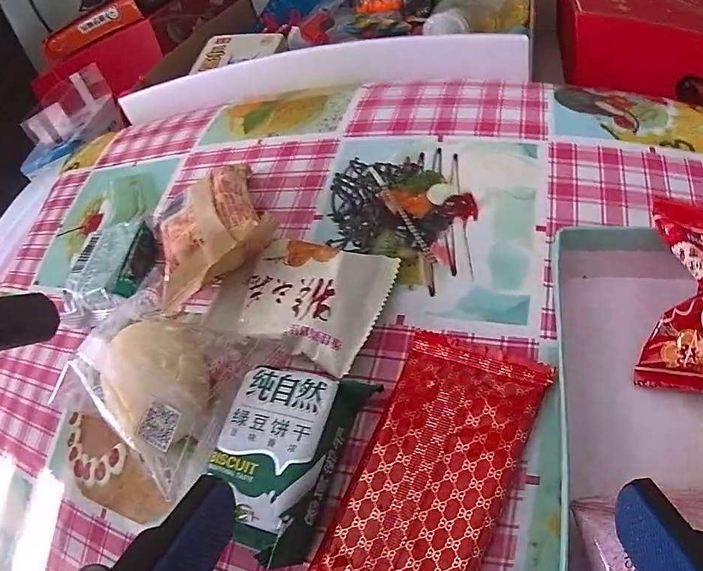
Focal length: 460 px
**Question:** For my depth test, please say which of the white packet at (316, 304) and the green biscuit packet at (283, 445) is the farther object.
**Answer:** white packet

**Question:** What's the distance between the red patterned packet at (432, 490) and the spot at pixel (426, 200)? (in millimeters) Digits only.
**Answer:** 149

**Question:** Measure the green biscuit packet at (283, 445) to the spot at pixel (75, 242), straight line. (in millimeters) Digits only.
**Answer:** 272

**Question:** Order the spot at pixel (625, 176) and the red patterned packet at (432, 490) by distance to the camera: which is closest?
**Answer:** red patterned packet at (432, 490)

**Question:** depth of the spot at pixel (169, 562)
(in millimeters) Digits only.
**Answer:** 70

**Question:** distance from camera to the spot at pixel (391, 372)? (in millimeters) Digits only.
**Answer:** 190

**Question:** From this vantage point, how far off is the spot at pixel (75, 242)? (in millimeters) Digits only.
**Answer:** 318

